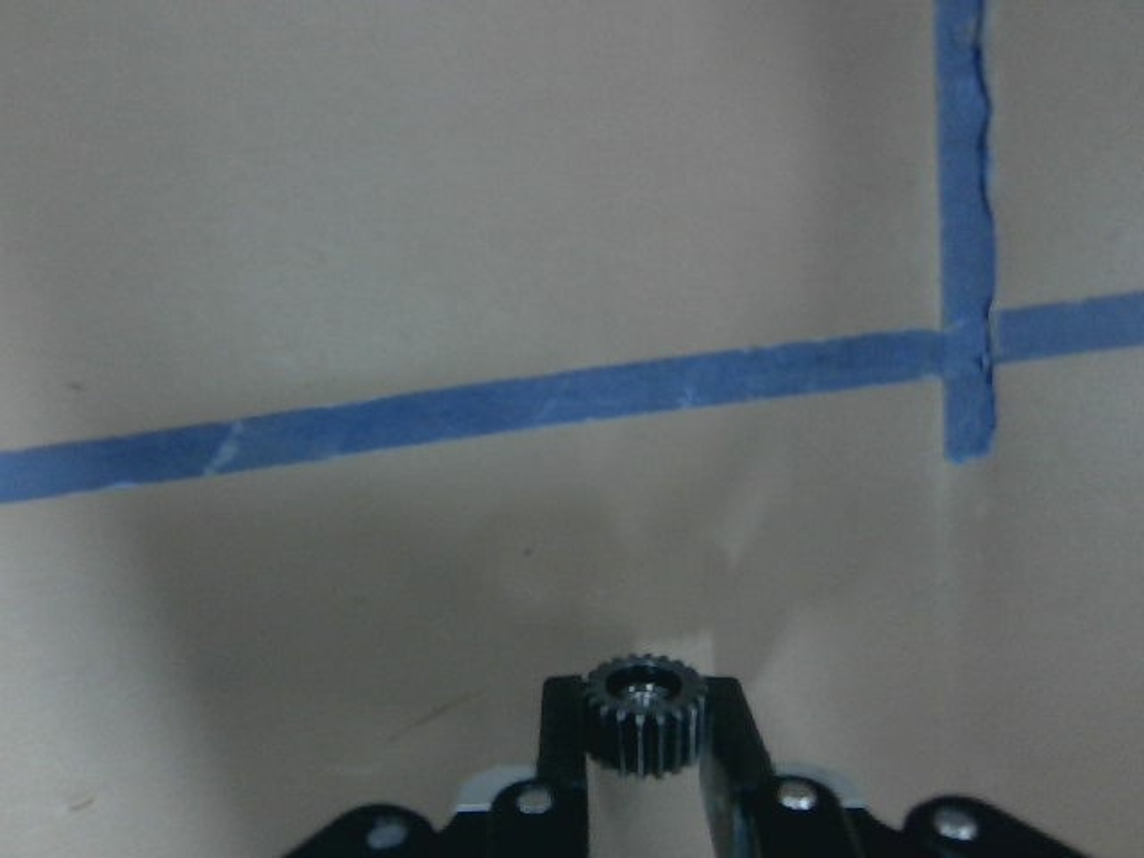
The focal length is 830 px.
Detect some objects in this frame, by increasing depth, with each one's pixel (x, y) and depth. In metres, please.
blue tape strip: [967, 247], 0.148 m
blue tape strip: [1114, 320], 0.151 m
blue tape strip: [306, 435], 0.156 m

